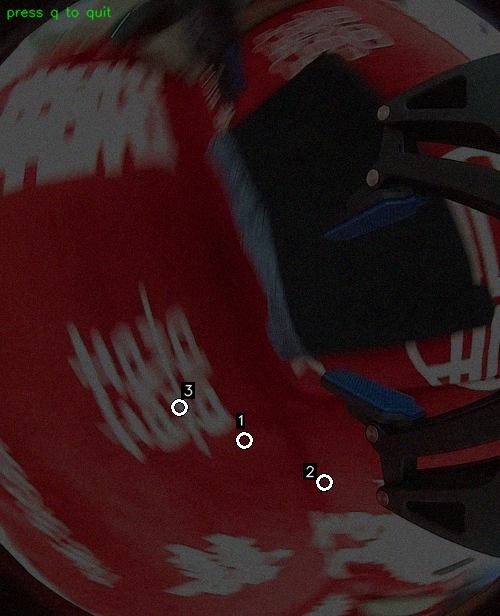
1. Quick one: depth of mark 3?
About 22.5 cm.
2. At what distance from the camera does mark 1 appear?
About 26.1 cm.
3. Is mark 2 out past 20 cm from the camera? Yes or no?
Yes.
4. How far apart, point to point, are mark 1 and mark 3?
About 9.4 cm.
